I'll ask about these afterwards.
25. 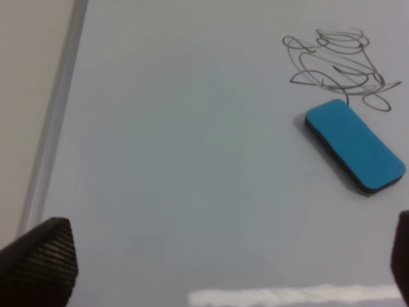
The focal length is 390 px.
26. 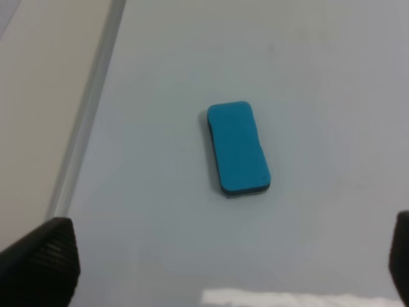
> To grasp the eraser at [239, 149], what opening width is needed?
45mm.
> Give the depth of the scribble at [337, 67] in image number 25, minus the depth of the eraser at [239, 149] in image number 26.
91mm.
